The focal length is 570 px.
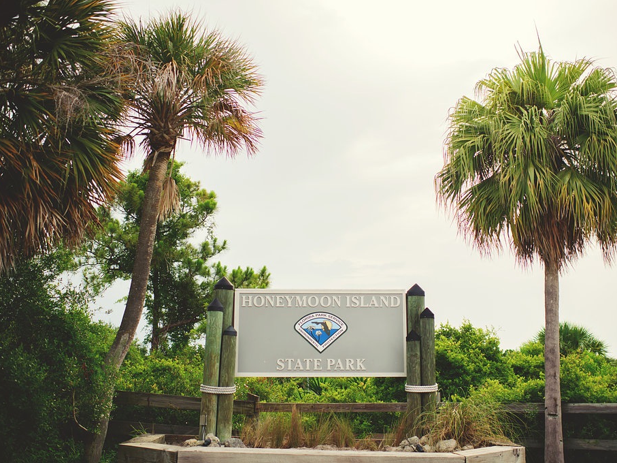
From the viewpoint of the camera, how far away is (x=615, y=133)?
948cm

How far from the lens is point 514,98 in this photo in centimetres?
1037

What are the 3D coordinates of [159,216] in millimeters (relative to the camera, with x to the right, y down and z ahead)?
(-2988, -307, 11448)

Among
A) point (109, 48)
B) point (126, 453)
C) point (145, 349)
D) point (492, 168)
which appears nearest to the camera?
point (126, 453)

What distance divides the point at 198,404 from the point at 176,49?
601 cm

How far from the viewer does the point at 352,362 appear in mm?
7791

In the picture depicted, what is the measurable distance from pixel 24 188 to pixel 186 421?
4561 millimetres

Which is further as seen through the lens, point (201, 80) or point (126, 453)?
point (201, 80)

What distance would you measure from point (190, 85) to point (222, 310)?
4.23m

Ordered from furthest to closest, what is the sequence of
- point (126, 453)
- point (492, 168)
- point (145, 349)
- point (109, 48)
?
point (145, 349)
point (492, 168)
point (109, 48)
point (126, 453)

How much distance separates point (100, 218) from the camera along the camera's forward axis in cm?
1557

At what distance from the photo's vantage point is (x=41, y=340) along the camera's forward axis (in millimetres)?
7516

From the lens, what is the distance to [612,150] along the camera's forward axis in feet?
31.0

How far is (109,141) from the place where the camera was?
8730 millimetres

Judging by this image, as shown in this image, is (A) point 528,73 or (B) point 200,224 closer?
(A) point 528,73

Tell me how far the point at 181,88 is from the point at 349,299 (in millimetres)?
4789

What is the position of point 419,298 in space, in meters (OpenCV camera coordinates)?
(1.54, 0.93, 7.86)

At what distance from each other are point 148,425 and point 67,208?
370 cm

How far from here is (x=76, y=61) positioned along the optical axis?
839 cm

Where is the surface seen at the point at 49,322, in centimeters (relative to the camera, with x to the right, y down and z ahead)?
(-347, 122, 769)

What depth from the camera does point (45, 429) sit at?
23.2ft

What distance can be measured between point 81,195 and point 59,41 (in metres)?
2.19
